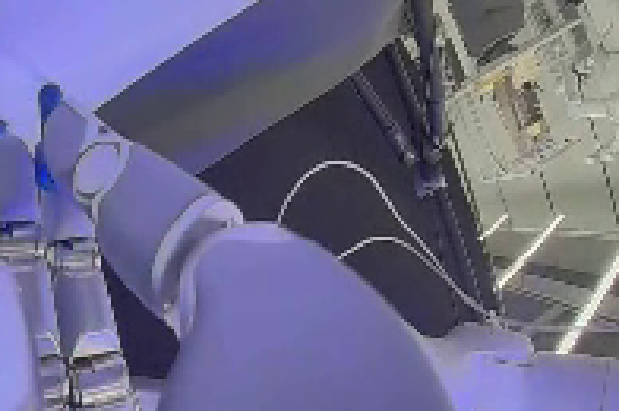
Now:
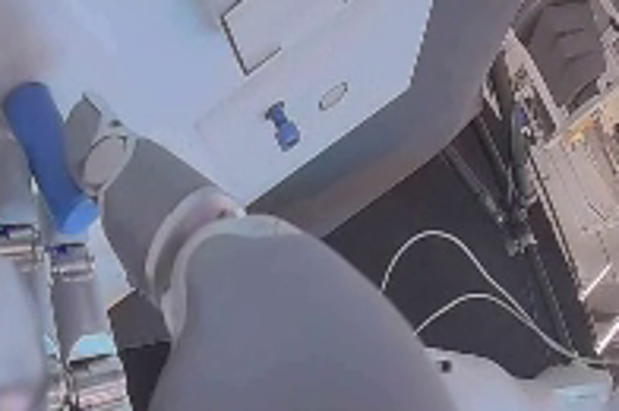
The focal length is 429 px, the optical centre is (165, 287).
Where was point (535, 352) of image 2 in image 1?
[445, 305]
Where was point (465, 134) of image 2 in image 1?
[377, 65]
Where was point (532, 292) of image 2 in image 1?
[440, 237]
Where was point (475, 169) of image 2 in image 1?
[387, 102]
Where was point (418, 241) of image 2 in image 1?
[323, 171]
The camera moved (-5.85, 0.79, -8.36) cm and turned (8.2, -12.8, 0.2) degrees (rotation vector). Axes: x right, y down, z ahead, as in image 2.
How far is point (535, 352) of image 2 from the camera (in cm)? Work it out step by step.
Match in image 1: (445, 305)
Lens distortion: too large to triangulate
Depth ≈ 57.7 cm
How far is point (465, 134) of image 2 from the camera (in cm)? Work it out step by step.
Match in image 1: (377, 65)
Lens distortion: too large to triangulate
Depth ≈ 67.4 cm
